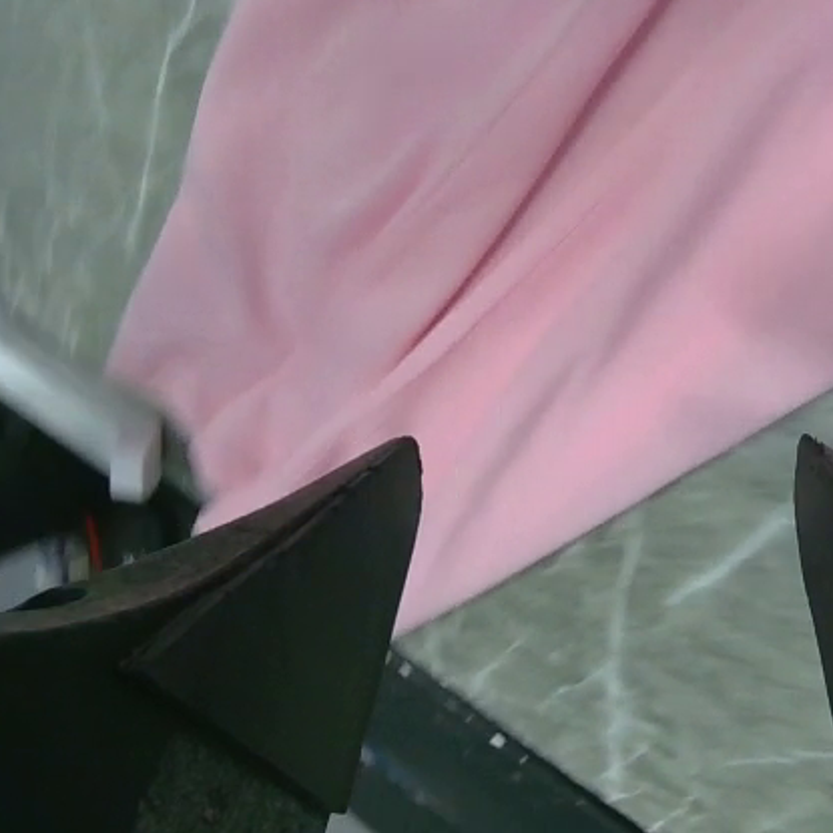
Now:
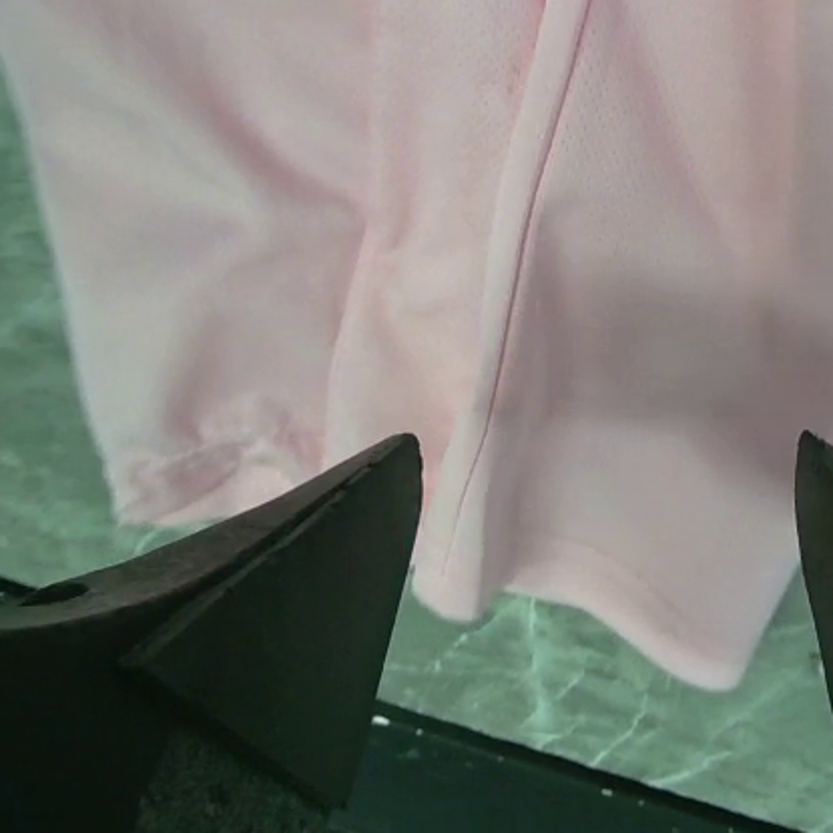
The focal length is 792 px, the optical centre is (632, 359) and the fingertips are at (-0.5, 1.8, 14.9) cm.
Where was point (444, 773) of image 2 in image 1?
[535, 802]
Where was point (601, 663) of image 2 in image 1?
[664, 740]
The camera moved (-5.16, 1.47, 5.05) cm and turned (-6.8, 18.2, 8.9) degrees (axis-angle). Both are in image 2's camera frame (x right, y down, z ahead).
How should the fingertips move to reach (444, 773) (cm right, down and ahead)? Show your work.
Match in image 1: (535, 802)
Lens distortion: small
Without the rotation = (535, 802) rotated by (6.8, -18.2, -8.9) degrees = (343, 743)
Disparity in x = 343 - 444 = -101 px
Pixels from centre = 343 - 632 = -289 px
Depth = (focal length · move right - pixels from centre · move ahead) / disparity = (792 · (-5.16) - (-289) · 5.05) / (-101) = (-4086.72 - (-1459.45)) / (-101) = -2627.27 / (-101) = 26.0 cm
Right of the camera ≈ -6.2 cm
Down from the camera ≈ 13.8 cm
From the fingertips = (right, down, depth) - fingertips = (-6.2, 13.8, 26.0) - (-0.5, 1.8, 14.9) = (-5.7, 12.0, 11.1) cm
Between the fingers? no
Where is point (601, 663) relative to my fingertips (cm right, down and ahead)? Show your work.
Match in image 1: (664, 740)
Lens distortion: small
Without the rotation = (664, 740) rotated by (6.8, -18.2, -8.9) degrees = (464, 648)
Disparity in x = 464 - 601 = -137 px
Pixels from centre = 464 - 632 = -168 px
Depth = (focal length · move right - pixels from centre · move ahead) / disparity = (792 · (-5.16) - (-168) · 5.05) / (-137) = (-4086.72 - (-848.4)) / (-137) = -3238.32 / (-137) = 23.6 cm
Right of the camera = (x - centre x) · depth / focal length = (601 - 632) · 23.6 / 792 = -0.9 cm
Down from the camera = (y - centre y) · depth / focal length = (663 - 359) · 23.6 / 792 = 9.1 cm
From the fingertips = (right, down, depth) - fingertips = (-0.9, 9.1, 23.6) - (-0.5, 1.8, 14.9) = (-0.4, 7.3, 8.7) cm
Between the fingers? no
